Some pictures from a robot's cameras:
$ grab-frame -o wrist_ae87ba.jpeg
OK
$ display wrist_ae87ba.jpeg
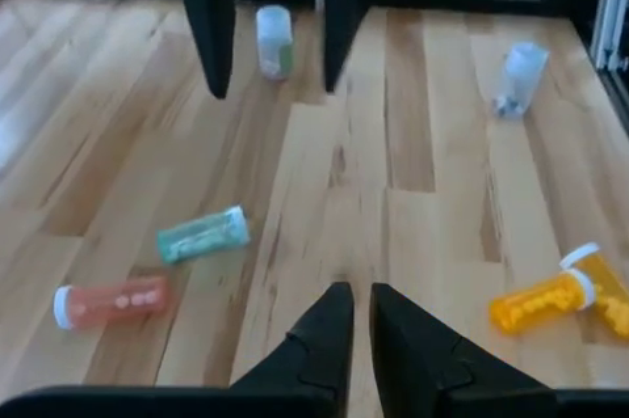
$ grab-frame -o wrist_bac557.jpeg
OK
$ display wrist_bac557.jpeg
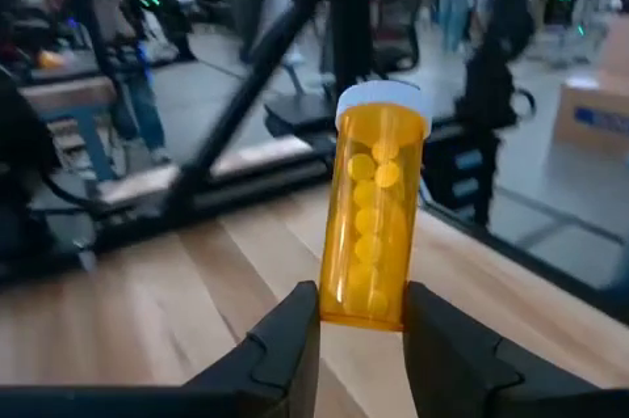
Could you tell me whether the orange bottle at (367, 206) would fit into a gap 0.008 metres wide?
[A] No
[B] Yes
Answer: A
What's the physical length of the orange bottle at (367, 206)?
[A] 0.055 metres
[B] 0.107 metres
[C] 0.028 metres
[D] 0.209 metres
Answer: A
